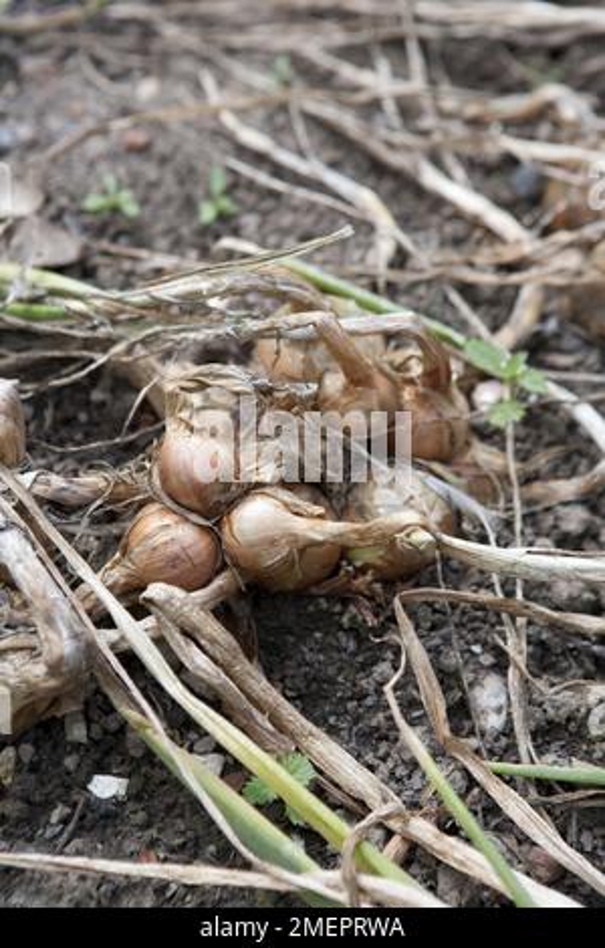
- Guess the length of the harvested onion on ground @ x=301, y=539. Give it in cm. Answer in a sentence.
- Physically, the harvested onion on ground @ x=301, y=539 is about 6.6 centimeters in length.
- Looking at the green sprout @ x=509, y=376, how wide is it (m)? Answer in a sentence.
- The real width of the green sprout @ x=509, y=376 is roughly 0.031 meters.
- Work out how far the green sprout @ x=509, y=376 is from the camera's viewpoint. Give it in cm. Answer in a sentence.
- The depth of the green sprout @ x=509, y=376 is 64.6 centimeters.
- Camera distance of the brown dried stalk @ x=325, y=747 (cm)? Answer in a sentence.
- The brown dried stalk @ x=325, y=747 appears at a camera distance of 55.6 centimeters.
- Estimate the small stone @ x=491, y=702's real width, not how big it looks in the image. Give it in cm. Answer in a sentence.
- From the image, the width of the small stone @ x=491, y=702 is estimated at 1.1 centimeters.
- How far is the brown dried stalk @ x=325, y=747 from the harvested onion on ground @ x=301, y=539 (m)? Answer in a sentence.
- The real-world distance between the brown dried stalk @ x=325, y=747 and the harvested onion on ground @ x=301, y=539 is approximately 0.067 meters.
